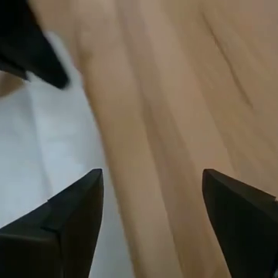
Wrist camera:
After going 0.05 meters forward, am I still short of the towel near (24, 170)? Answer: Yes.
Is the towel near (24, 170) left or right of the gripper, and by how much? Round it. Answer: 0.10 meters to the left.
